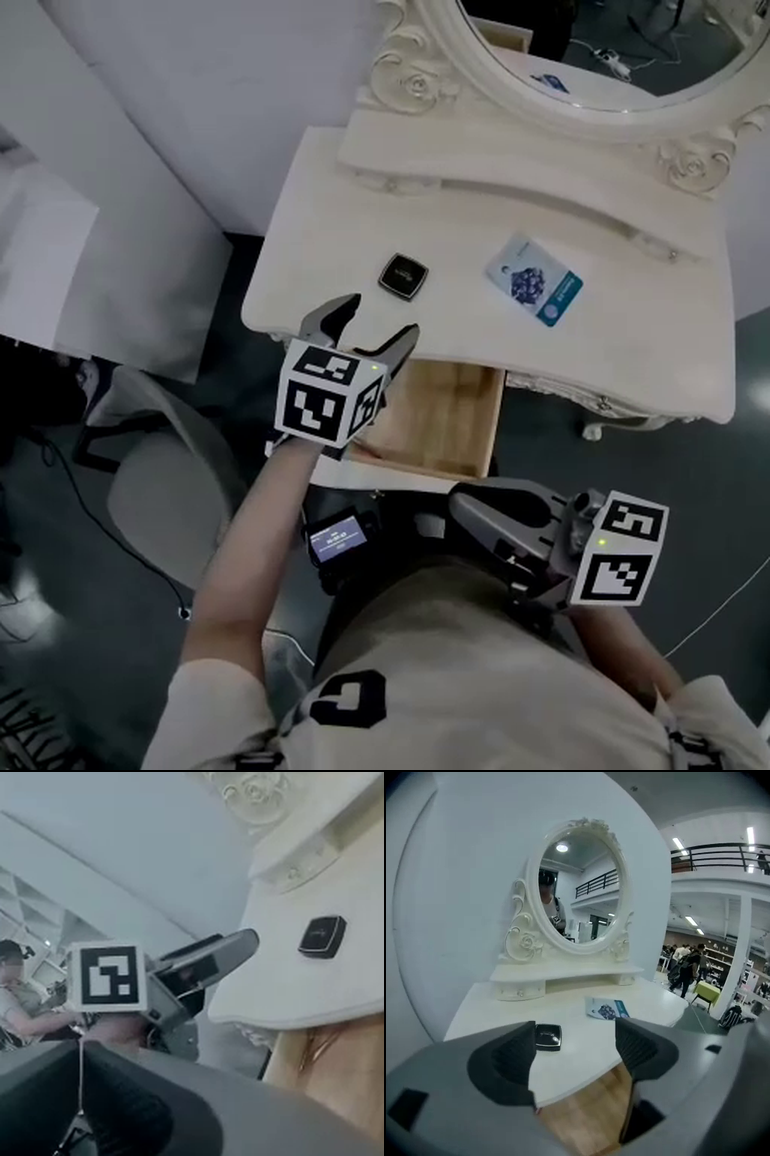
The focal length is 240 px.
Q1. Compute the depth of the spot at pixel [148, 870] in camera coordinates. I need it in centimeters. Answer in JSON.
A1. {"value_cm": 91.0}

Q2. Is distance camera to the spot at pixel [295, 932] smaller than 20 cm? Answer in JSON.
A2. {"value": false}

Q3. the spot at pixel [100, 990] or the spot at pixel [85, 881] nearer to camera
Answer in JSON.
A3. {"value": "spot at pixel [100, 990]"}

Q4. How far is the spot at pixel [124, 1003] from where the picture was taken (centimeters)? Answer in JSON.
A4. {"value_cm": 21.1}

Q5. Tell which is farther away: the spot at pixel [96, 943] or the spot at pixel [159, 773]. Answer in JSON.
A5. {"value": "spot at pixel [159, 773]"}

